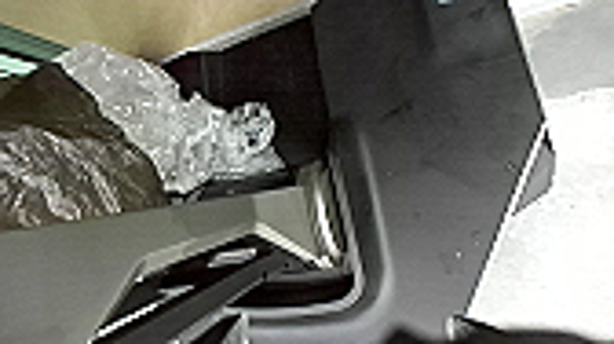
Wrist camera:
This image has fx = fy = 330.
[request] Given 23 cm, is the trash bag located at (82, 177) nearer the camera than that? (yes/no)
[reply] No
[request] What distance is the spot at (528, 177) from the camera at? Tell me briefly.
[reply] It's roughly 37.0 cm from the lens.
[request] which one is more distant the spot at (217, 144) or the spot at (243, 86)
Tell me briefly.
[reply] The spot at (243, 86) lies farther out.
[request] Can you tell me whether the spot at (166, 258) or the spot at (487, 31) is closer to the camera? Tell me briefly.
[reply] The spot at (166, 258).
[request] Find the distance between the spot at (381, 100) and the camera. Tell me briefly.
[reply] Looks like 41.0 cm.
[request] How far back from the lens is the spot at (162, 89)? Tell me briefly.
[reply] 36.5 cm from the camera.
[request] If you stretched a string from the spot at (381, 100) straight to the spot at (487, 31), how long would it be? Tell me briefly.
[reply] About 13.7 cm, straight-line.
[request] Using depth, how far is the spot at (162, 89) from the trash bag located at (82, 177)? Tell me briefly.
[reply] ~12.3 cm
